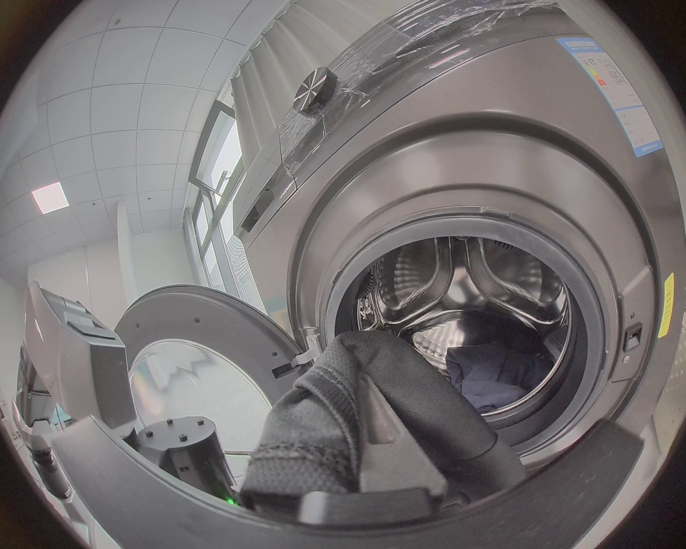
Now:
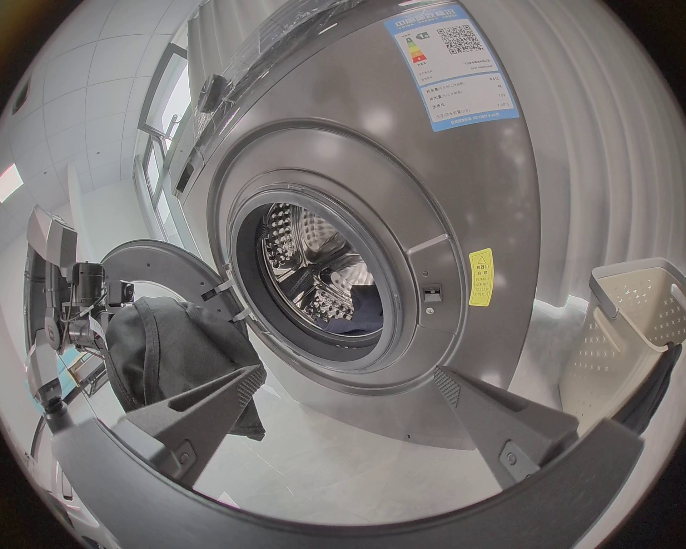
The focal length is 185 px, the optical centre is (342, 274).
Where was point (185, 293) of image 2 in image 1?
[249, 366]
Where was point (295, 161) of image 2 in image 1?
[486, 175]
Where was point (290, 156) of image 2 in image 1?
[478, 167]
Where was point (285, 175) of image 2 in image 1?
[466, 195]
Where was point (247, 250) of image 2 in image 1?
[347, 310]
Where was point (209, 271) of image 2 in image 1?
[283, 337]
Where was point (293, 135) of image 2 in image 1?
[485, 139]
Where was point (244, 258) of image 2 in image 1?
[342, 321]
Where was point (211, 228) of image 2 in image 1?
[293, 278]
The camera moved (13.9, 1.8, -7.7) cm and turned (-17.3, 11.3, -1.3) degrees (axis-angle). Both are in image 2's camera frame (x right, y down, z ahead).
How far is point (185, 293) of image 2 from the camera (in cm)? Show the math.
Same point in image 1: (249, 366)
Lens distortion: too large to triangulate
Depth ≈ 31.2 cm
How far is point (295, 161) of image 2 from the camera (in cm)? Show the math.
Same point in image 1: (486, 175)
Lens distortion: too large to triangulate
Depth ≈ 17.6 cm
